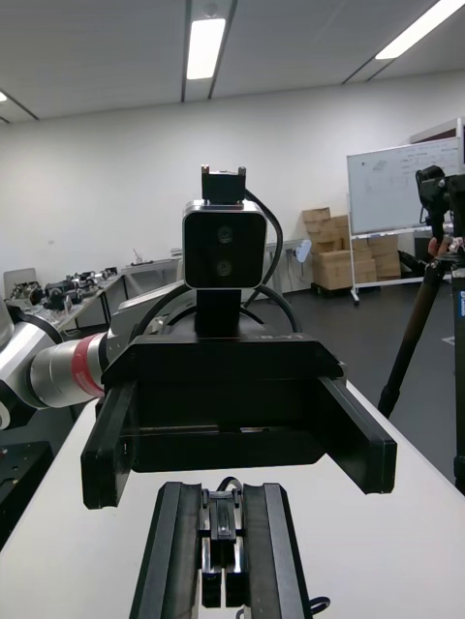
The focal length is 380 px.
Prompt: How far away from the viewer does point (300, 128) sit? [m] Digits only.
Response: 4.881

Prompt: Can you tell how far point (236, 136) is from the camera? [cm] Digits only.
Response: 485.3

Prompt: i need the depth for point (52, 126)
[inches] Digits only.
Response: 183.8

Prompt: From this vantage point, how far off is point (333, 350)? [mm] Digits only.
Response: 3255

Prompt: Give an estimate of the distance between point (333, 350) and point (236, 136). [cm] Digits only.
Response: 312.7

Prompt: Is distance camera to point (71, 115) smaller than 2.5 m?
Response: No

